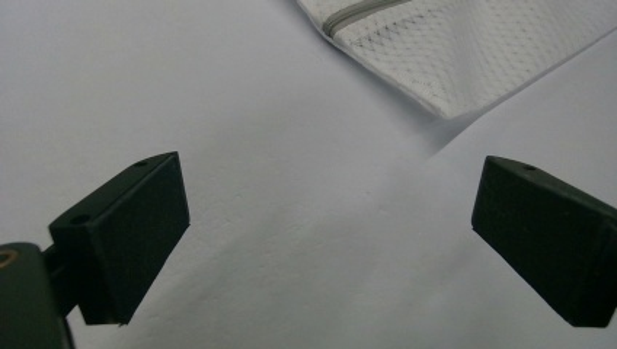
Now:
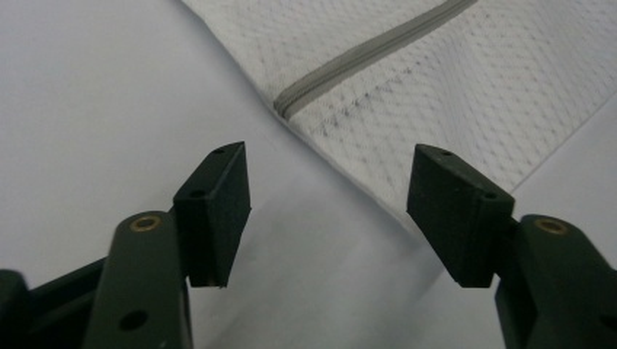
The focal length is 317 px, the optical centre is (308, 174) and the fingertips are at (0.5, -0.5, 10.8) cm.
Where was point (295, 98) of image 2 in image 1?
[339, 20]
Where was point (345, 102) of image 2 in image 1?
[378, 26]
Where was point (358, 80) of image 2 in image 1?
[388, 13]
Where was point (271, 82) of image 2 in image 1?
[321, 9]
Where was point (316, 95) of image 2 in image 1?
[355, 19]
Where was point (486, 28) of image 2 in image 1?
out of view
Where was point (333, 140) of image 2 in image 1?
[368, 49]
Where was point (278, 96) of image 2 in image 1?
[327, 19]
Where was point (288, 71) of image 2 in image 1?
[335, 3]
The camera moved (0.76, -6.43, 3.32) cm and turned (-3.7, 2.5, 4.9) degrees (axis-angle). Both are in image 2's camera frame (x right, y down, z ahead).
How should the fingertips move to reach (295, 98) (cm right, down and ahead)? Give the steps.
Same point in image 1: (339, 20)
Lens distortion: small
Corrected for the turn = (339, 20) rotated by (3.7, -2.5, -4.9) degrees = (311, -7)
Shift in y = -7 - 98 = -105 px
Pixels from centre = -7 - 174 = -181 px
Depth = (focal length × move down - pixels from centre × move ahead) / shift = (317 × (-6.43) - (-181) × 3.32) / (-105) = (-2038.31 - (-600.92)) / (-105) = -1437.39 / (-105) = 13.7 cm
Right of the camera = (x - centre x) × depth / focal length = (295 - 308) × 13.7 / 317 = -0.6 cm
Down from the camera = (y - centre y) × depth / focal length = (98 - 174) × 13.7 / 317 = -3.3 cm
Offset = (right, down, depth) - fingertips = (-0.6, -3.3, 13.7) - (0.5, -0.5, 10.8) = (-1.1, -2.8, 2.9) cm
Is that point where the fingertips would close? no
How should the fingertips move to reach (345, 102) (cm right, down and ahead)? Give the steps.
Same point in image 1: (378, 26)
Lens distortion: small
Corrected for the turn = (378, 26) rotated by (3.7, -2.5, -4.9) degrees = (352, -3)
Shift in y = -3 - 102 = -105 px
Pixels from centre = -3 - 174 = -177 px
Depth = (focal length × move down - pixels from centre × move ahead) / shift = (317 × (-6.43) - (-177) × 3.32) / (-105) = (-2038.31 - (-587.64)) / (-105) = -1450.67 / (-105) = 13.8 cm
Right of the camera = (x - centre x) × depth / focal length = (345 - 308) × 13.8 / 317 = 1.6 cm
Down from the camera = (y - centre y) × depth / focal length = (102 - 174) × 13.8 / 317 = -3.1 cm
Offset = (right, down, depth) - fingertips = (1.6, -3.1, 13.8) - (0.5, -0.5, 10.8) = (1.1, -2.6, 3.0) cm
Is that point where the fingertips would close? no
